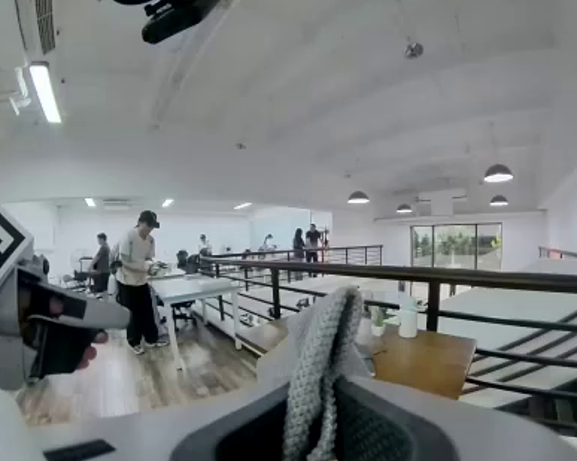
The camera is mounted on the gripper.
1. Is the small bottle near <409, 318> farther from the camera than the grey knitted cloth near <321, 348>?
Yes
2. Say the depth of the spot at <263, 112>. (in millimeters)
3819 millimeters
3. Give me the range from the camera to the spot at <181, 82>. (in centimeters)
283.6 centimeters
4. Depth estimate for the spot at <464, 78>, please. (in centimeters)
250.7 centimeters
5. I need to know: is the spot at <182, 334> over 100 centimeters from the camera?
Yes
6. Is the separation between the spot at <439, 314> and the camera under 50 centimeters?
No
